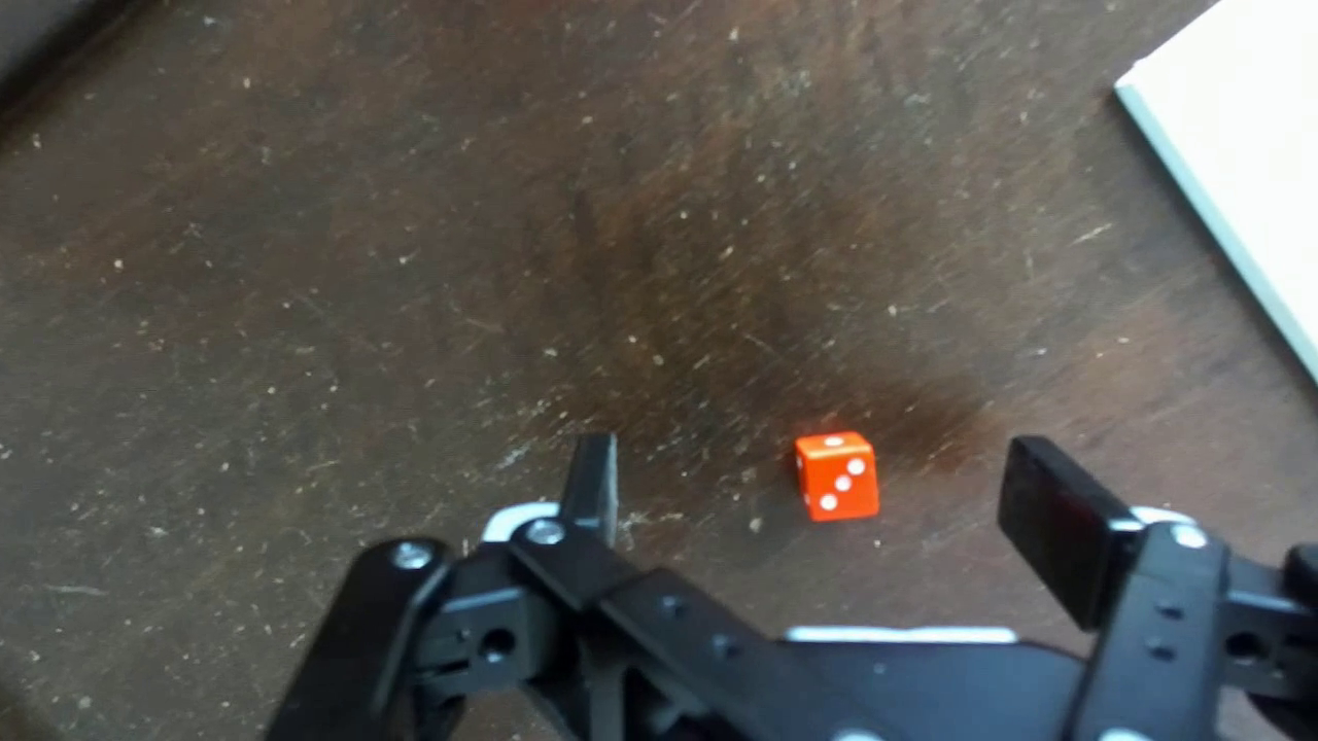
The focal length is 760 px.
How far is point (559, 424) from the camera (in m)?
0.18
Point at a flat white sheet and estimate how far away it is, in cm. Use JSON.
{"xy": [1237, 166], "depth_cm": 16.7}
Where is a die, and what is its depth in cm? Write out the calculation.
Location: (834, 479)
Edge pixels: (832, 433), (842, 520)
Apparent span = sqrt((842 - 832)^2 + (520 - 433)^2) = 88 px
Actual span ≈ 1.9 cm
Distance = focal length * actual span / apparent span = 760 * 1.9 / 88 = 16.4 cm
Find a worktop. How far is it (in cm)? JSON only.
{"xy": [332, 248], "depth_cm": 17.3}
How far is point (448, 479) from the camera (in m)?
0.18
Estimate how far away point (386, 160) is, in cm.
17.0
